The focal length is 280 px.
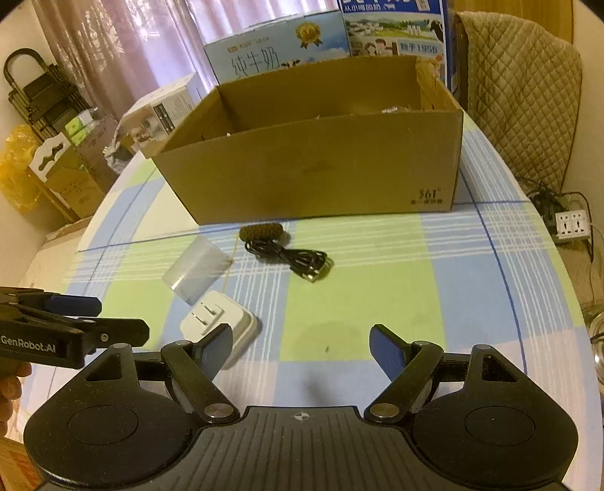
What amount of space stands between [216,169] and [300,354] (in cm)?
21.0

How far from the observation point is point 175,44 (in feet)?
3.52

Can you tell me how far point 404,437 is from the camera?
4.9 cm

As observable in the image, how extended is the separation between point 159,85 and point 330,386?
1.76 metres

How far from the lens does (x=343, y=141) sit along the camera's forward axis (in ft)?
0.79

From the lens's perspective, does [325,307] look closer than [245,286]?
Yes

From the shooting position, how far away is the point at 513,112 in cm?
48.6

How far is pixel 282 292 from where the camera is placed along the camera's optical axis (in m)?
0.28

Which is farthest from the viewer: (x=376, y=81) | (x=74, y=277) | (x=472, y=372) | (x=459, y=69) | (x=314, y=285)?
(x=459, y=69)

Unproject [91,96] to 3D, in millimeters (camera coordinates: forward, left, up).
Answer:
(1249, 1412, 1109)

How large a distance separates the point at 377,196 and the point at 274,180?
4.41 inches

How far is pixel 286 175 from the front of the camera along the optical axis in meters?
0.28

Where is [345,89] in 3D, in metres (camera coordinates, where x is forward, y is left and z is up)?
(0.377, -0.068, 0.266)

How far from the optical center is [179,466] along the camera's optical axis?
38mm

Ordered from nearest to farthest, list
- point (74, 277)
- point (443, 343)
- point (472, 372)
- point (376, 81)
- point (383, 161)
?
point (472, 372)
point (443, 343)
point (383, 161)
point (376, 81)
point (74, 277)

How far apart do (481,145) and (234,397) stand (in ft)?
1.54

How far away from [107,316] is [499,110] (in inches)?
34.70

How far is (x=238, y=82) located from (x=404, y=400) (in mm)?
479

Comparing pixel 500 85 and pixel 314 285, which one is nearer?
pixel 314 285

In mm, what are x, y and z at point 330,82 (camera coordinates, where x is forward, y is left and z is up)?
(371, -43, 275)

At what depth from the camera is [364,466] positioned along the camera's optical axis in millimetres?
41

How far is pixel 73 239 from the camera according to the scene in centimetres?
104.1
